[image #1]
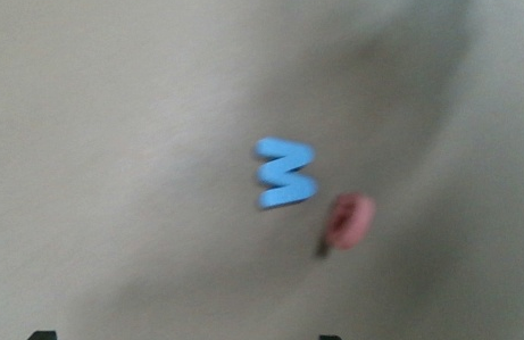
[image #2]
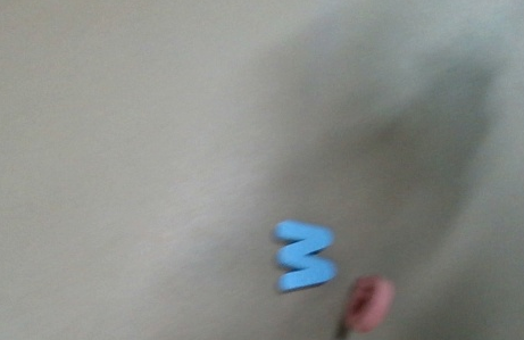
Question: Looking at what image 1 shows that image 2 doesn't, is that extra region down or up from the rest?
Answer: down

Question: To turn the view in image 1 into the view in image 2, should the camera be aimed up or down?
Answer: up

